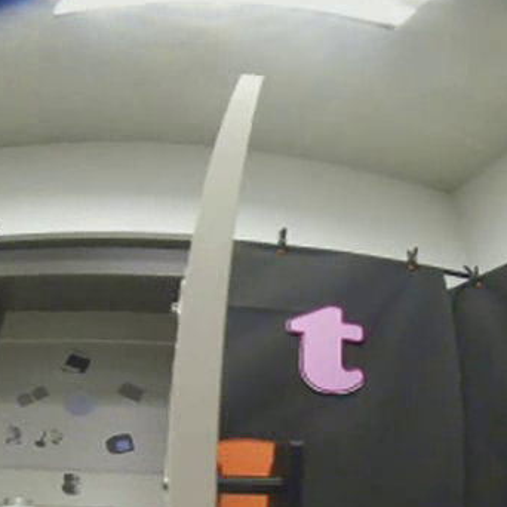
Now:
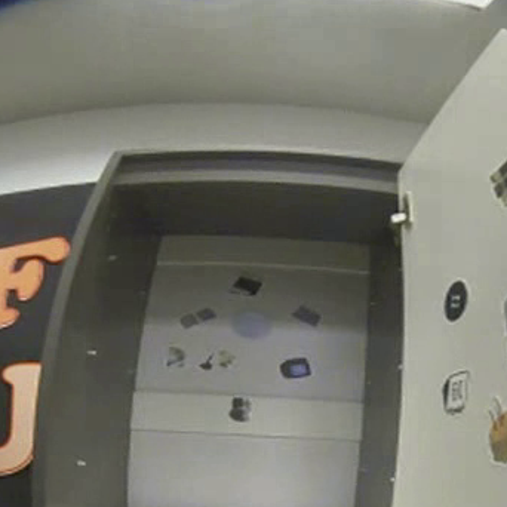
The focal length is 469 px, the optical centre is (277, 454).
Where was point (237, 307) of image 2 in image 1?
[68, 385]
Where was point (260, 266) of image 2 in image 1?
[91, 342]
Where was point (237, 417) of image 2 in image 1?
[69, 491]
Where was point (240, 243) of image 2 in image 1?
[74, 319]
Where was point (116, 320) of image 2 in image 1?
out of view
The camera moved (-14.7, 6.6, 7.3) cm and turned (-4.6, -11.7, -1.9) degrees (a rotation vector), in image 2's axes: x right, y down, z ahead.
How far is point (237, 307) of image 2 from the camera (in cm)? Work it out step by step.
In image 1: (68, 385)
Lens distortion: too large to triangulate
Estimated depth ≈ 79.2 cm
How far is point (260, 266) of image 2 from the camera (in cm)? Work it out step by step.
In image 1: (91, 342)
Lens distortion: too large to triangulate
Estimated depth ≈ 79.5 cm
